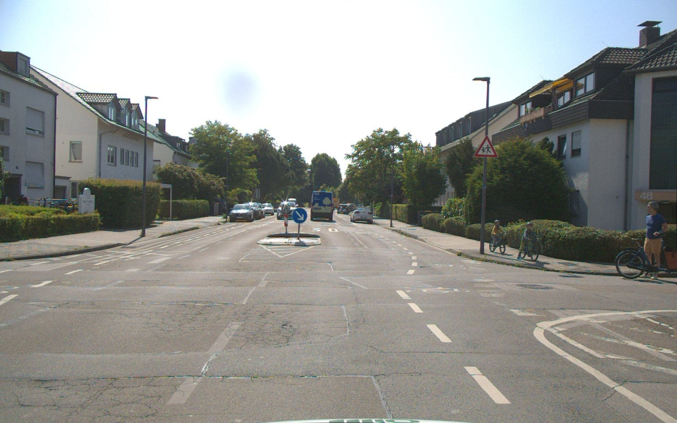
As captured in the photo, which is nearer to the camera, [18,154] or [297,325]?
[297,325]

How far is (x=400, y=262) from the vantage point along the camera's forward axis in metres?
15.4

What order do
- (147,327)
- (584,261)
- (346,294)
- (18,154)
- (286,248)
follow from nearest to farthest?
(147,327)
(346,294)
(584,261)
(286,248)
(18,154)

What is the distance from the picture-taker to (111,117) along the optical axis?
148 ft

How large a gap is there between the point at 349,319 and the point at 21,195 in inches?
1110

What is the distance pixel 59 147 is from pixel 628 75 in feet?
124

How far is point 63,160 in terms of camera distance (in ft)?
138

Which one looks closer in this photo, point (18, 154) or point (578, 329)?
point (578, 329)

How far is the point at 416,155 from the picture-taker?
47.4m

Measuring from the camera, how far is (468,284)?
11183 millimetres

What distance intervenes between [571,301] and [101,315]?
23.2ft

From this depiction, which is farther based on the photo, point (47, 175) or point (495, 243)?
point (47, 175)

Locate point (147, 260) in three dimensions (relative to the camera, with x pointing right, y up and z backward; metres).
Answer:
(-5.22, -1.33, -15.10)

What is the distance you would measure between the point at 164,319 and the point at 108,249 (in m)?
12.5

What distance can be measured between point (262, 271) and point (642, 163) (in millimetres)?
20872

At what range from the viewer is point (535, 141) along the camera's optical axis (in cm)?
2811

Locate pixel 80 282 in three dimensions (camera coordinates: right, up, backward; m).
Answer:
(-5.12, -1.37, -11.04)

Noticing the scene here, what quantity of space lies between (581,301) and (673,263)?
562 cm

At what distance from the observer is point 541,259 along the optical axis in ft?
55.4

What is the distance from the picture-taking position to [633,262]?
46.9 feet

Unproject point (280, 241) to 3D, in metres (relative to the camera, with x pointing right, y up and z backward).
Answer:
(-2.41, -1.20, -21.58)

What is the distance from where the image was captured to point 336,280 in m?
11.6

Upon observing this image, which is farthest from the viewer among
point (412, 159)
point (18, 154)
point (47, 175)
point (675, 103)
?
point (412, 159)
